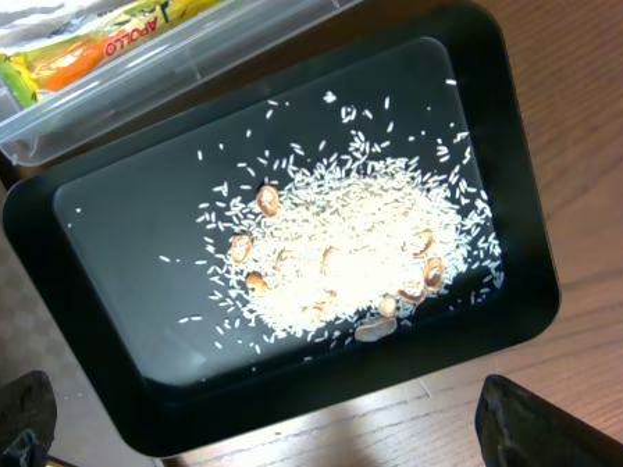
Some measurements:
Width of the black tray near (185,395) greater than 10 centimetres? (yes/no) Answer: yes
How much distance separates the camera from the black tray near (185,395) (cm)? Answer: The black tray near (185,395) sits about 31.5 centimetres away.
